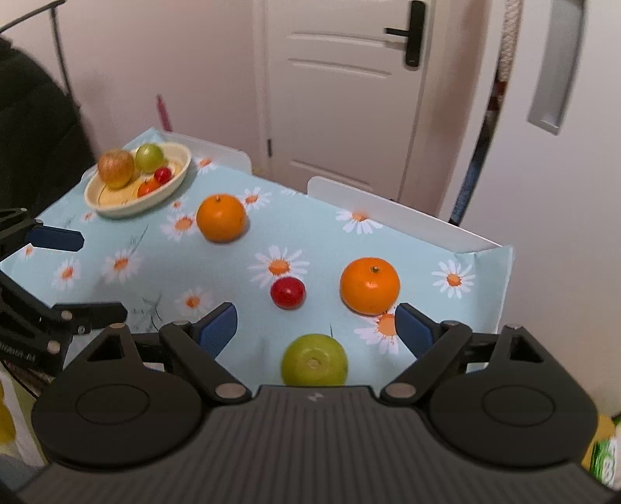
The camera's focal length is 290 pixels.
the cream bowl at (117, 209) camera range: 13 in
the point at (379, 120) distance from lens: 45 in
the cream bowl at (117, 209) to the green apple at (314, 361) dist: 13 in
range delta the point at (354, 103) minus the point at (121, 294): 35 in
closest to lens, the red fruit at (287, 293) or the green apple at (314, 361): the green apple
